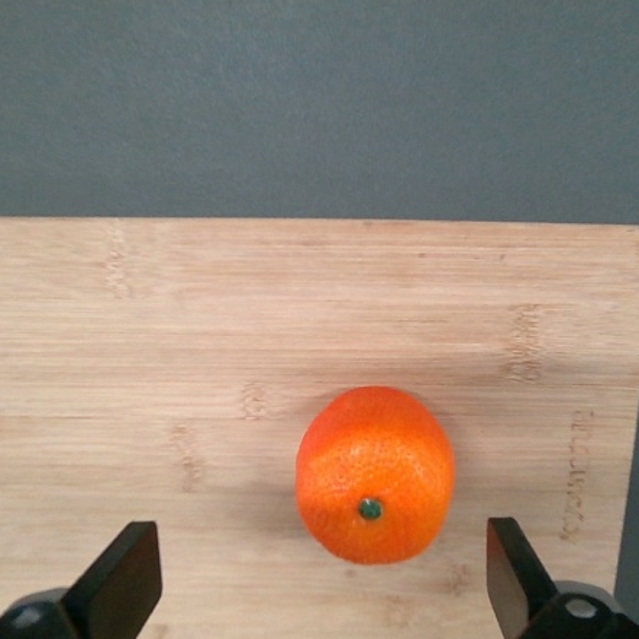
<question>How far is the fingertip position from the cutting board @ (135, 367)?
a) 14 centimeters
b) 3 centimeters
c) 7 centimeters</question>
<answer>a</answer>
<question>From the tips of the fingers, how far forward along the approach axis is the orange @ (374, 464)?
a) 4 centimeters
b) 15 centimeters
c) 27 centimeters
d) 8 centimeters</question>
<answer>a</answer>
